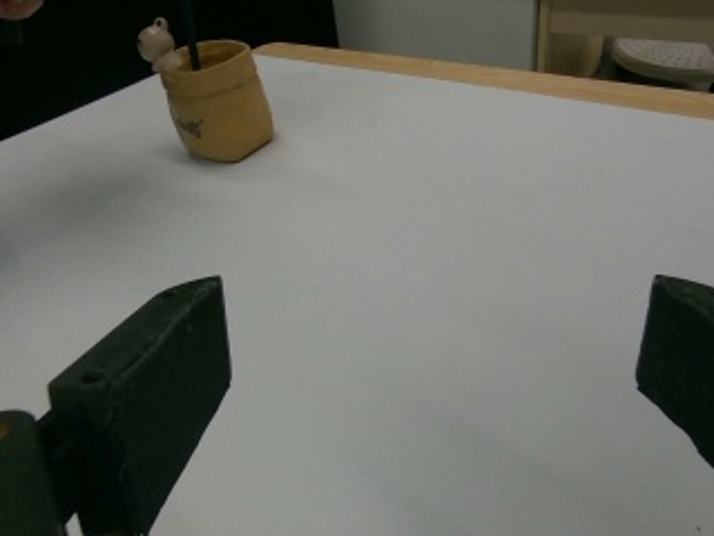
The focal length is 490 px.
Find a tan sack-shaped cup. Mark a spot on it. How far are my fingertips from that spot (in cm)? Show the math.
Where the fingertips would meet: at (427, 305), depth: about 11.2 cm
Tan sack-shaped cup: at (222, 115), depth: about 37.1 cm
Forward = object depth - fingertip depth = 37.1 - 11.2 = 25.9 cm
Right of the fingertips: about -13.7 cm
Down from the fingertips: about -12.7 cm
Straight-line distance = sqrt(forward^2 + right^2 + down^2) = sqrt(25.9^2 + (-13.7)^2 + (-12.7)^2) = 31.9 cm
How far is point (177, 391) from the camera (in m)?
0.075
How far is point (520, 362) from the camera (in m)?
0.215
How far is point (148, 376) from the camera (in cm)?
6.7
